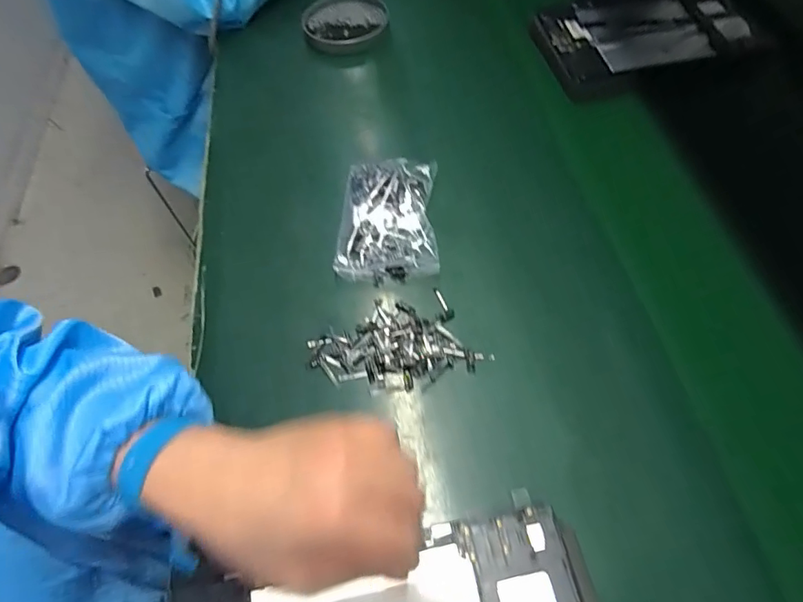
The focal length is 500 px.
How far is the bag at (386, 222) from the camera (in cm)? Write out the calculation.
Endpoints: (385, 160), (385, 283)
Real span ~ 12.2 cm
Span in pixels = 283 - 160 = 123 px
Depth = focal length * real span / span in pixels = 500 * 12.2 / 123 = 49.6 cm
